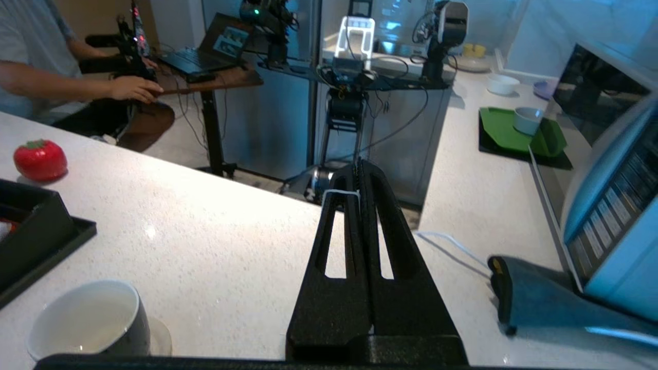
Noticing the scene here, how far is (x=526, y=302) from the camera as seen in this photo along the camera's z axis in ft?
1.387

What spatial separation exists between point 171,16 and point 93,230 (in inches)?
142.40

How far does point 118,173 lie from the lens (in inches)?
26.50

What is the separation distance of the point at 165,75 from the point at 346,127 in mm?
759

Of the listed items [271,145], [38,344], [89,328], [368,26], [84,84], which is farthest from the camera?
[271,145]

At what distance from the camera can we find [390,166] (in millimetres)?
1769

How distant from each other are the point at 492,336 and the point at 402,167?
1370mm

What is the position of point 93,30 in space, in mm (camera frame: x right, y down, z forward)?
(-1861, -1202, 2582)

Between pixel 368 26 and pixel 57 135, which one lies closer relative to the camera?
pixel 57 135

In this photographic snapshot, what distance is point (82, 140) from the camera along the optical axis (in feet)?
2.530

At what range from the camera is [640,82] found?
48.5 cm

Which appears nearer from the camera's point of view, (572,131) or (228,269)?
(228,269)

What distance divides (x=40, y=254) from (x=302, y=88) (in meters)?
1.408

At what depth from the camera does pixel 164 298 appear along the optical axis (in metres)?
0.448

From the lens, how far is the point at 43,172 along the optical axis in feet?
2.035

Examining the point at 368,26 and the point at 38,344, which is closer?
the point at 38,344

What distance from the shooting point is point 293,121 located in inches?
72.15

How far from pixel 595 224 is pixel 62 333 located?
66.7cm

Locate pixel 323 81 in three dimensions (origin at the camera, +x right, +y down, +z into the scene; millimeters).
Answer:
(-36, -435, 1411)

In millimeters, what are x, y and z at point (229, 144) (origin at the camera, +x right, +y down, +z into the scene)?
(-642, -249, 2096)

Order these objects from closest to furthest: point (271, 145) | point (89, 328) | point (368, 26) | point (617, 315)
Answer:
1. point (89, 328)
2. point (617, 315)
3. point (368, 26)
4. point (271, 145)

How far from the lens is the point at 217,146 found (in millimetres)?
1673

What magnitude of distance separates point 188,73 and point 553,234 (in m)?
1.314
